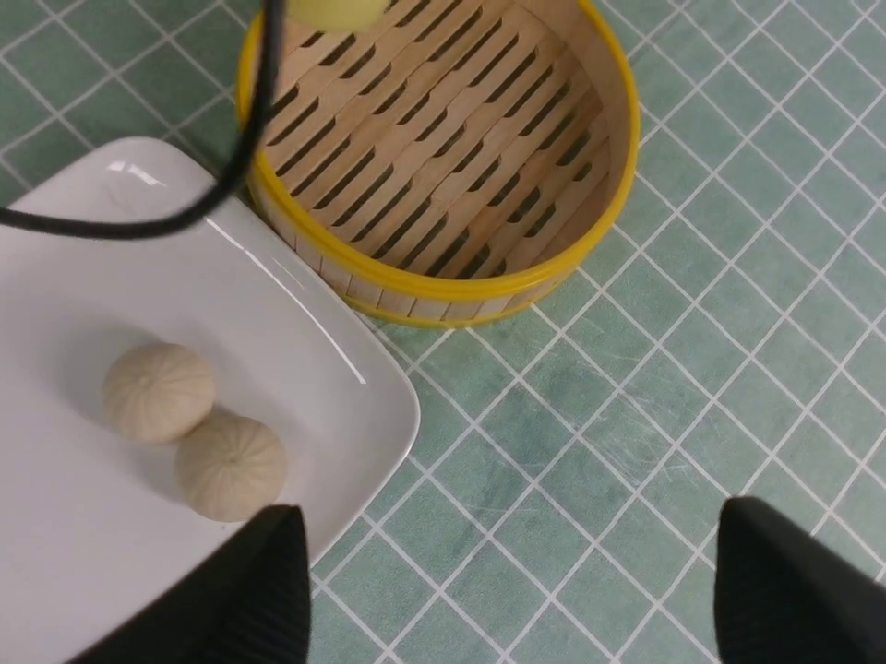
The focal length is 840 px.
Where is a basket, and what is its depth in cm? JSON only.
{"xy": [439, 181], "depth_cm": 49.1}
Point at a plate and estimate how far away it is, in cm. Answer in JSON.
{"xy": [37, 533], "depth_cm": 41.5}
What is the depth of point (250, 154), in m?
0.432
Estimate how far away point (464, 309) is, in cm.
46.0
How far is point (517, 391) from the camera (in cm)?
49.2
